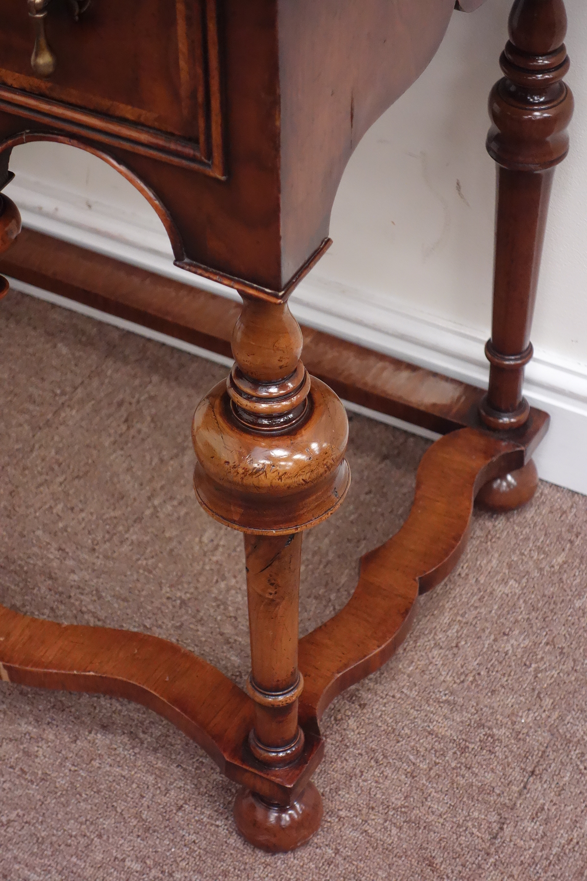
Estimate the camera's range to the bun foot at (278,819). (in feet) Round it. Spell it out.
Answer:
Five feet.
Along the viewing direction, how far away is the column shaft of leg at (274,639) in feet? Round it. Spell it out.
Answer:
Four feet.
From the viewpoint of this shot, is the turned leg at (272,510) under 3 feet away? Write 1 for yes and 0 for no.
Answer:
0
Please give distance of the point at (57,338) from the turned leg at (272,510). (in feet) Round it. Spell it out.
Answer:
Three feet.
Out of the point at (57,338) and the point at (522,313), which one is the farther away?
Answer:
The point at (57,338).
